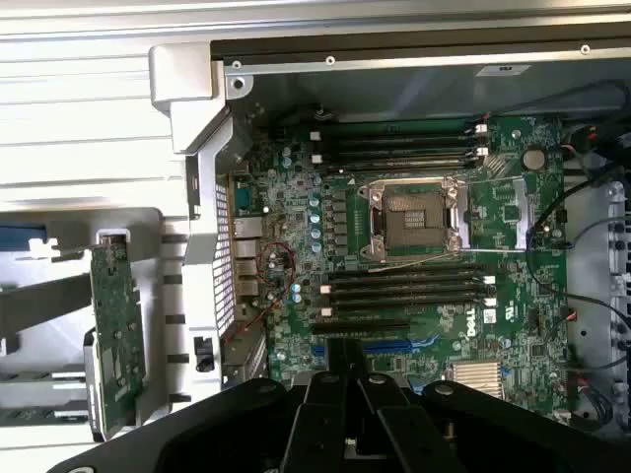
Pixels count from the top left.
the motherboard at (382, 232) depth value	36 centimeters
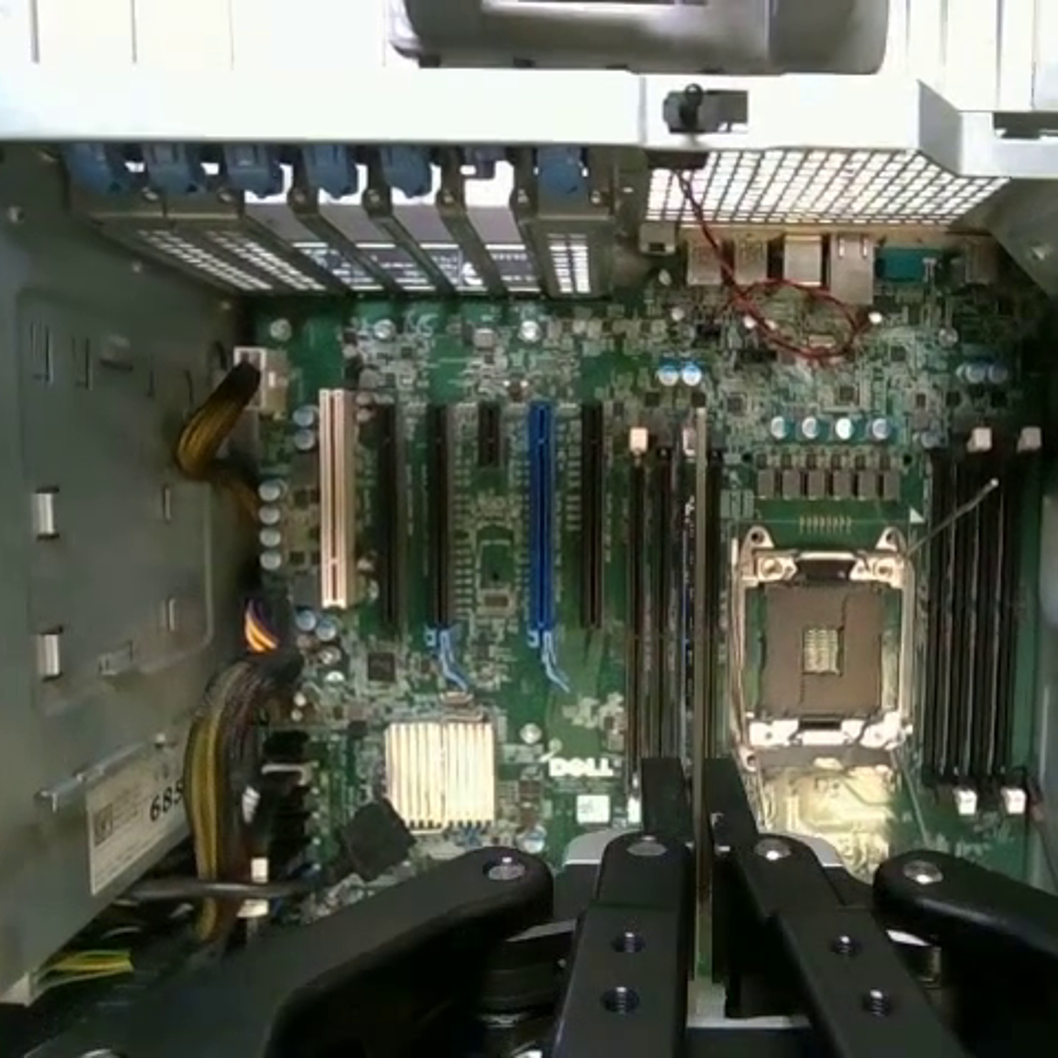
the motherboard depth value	36 centimeters
